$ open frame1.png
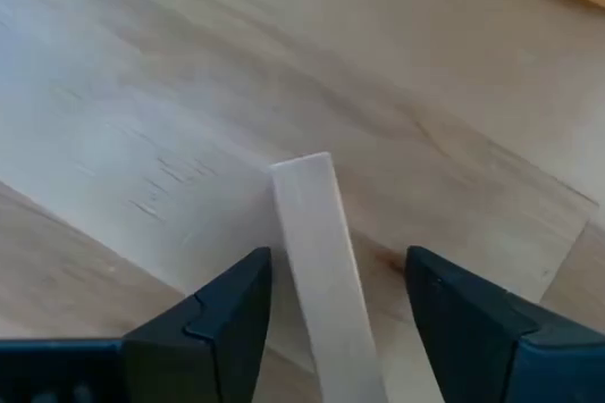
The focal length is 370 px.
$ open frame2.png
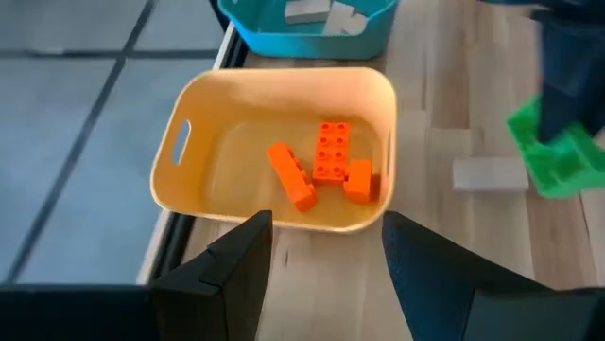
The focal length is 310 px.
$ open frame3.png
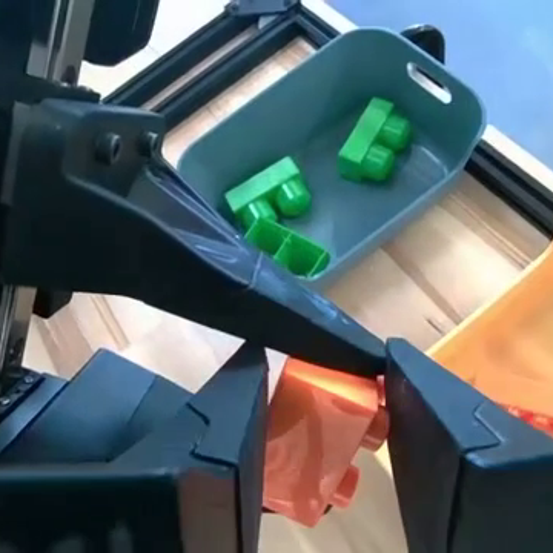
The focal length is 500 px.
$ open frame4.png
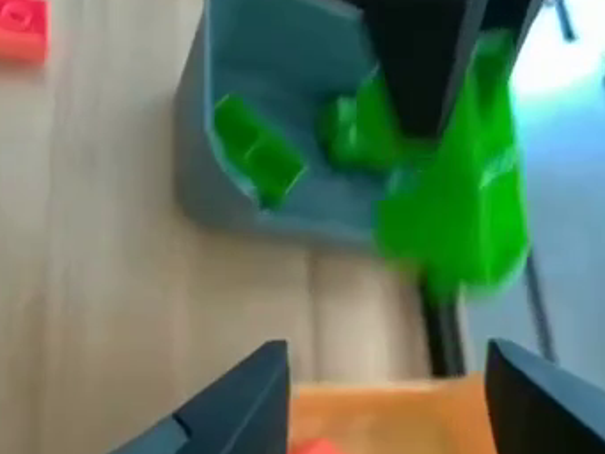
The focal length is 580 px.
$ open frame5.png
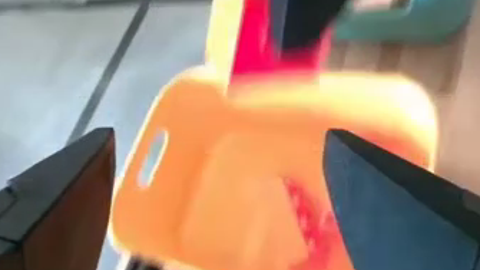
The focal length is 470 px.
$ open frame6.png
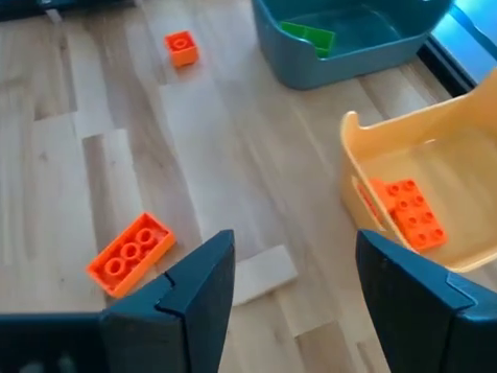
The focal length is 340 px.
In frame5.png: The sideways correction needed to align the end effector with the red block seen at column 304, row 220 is 7 centimetres to the right.
